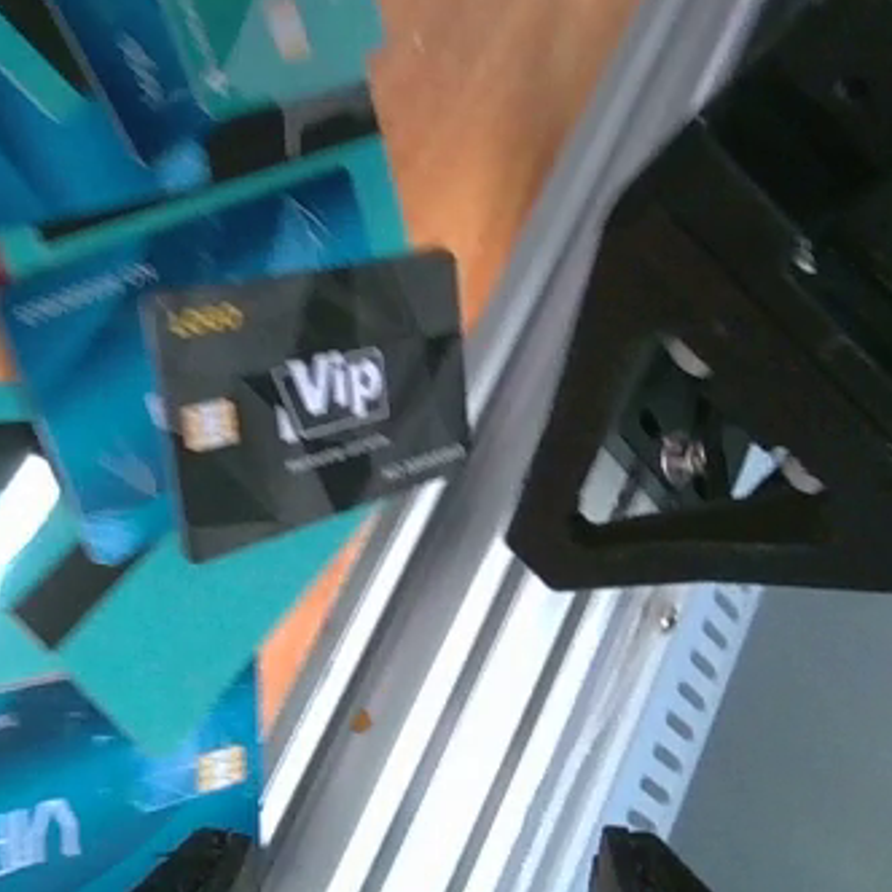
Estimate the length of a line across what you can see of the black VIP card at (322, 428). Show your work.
True size ≈ 5.2 cm
Endpoints: (297, 276), (336, 512)
Size in the image = √((336 - 297)² + (512 - 276)²) = 239 px
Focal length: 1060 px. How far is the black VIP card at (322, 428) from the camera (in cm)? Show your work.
Depth = focal length · true size / size in the image = 1060 · 5.2 / 239 = 23.1 cm
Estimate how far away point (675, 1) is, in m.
0.307
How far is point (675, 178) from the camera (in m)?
0.123
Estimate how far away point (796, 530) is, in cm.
14.9
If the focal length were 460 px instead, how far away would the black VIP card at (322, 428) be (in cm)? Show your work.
Depth = focal length · true size / size in the image = 460 · 5.2 / 239 = 10.0 cm
